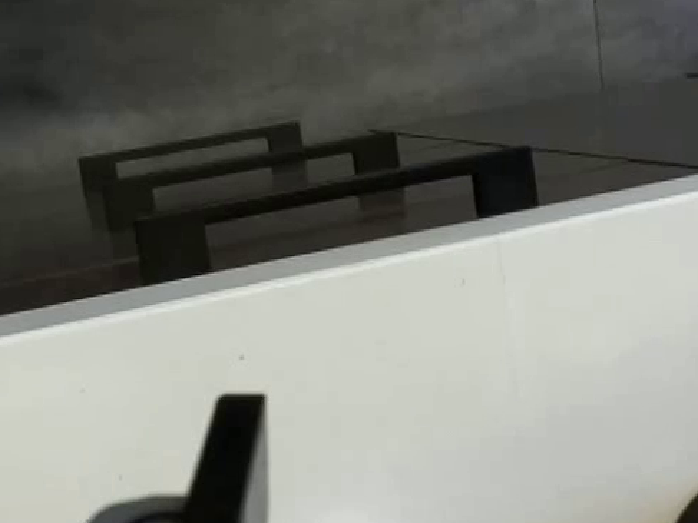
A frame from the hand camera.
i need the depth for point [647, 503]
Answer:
49.2 cm from the camera.
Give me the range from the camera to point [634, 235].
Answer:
47.3 cm from the camera.
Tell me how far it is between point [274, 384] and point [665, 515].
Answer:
I get 20.6 cm.
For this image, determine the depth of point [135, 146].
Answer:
I'd say 137.1 cm.
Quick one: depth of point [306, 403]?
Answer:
Roughly 43.7 cm.
